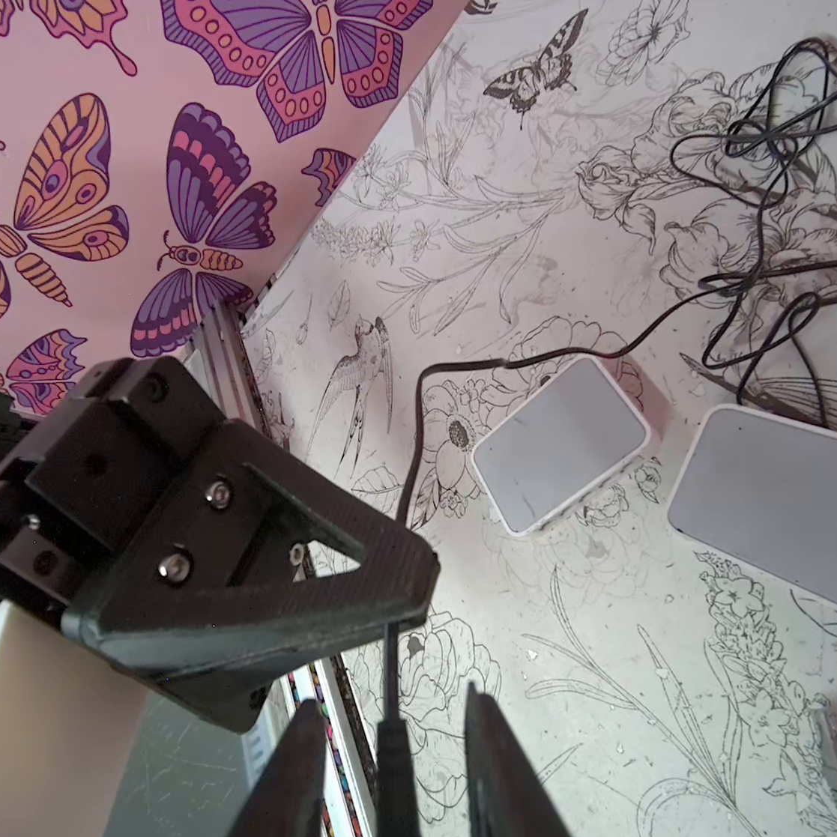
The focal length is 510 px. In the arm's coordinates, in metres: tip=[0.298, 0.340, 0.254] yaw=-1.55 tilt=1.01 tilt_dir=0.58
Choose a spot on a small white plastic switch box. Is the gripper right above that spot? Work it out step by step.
Small white plastic switch box: at (560, 444)
Going straight down, the gripper lands at: (388, 726)
Gap right in the image ≈ -0.041 m (measured parallel to the ground, though from here the point appears right of the landing spot)
Gap up in the image ≈ 0.115 m
Image right, in the arm's axes = (cos(yaw), sin(yaw)) = (cos(-1.55), sin(-1.55)) = (0.021, -1.000)
Image up, in the arm's axes = (-sin(yaw), cos(yaw)) = (1.000, 0.021)
Move = gap right · image right + gap up · image up = -0.041 · (0.021, -1.000) + 0.115 · (1.000, 0.021) = (0.114, 0.043) m
Target = tip + move = (0.298, 0.340) + (0.114, 0.043) = (0.412, 0.383) m
Length of the move = √(0.114² + 0.043²) = 0.122 m
Lined up (within 0.02 m)? 0.122 ≥ 0.02, so no
